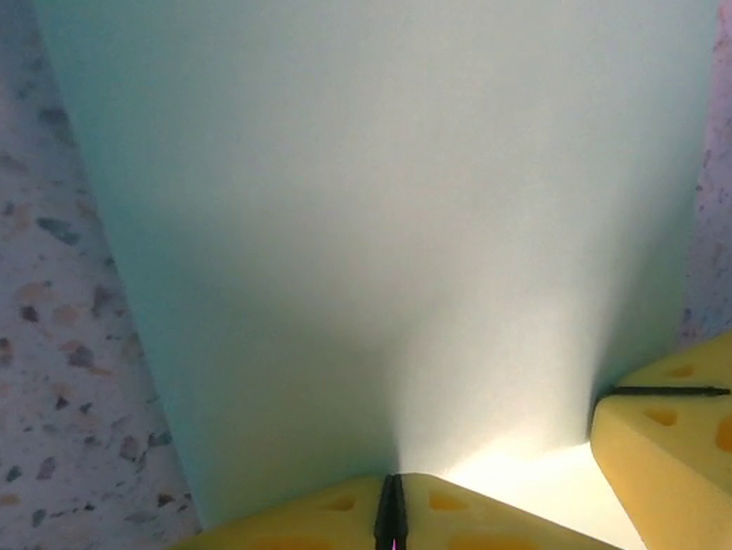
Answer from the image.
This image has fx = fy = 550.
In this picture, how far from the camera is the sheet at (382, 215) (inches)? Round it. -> 3 in
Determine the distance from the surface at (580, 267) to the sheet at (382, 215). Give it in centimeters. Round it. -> 4 cm
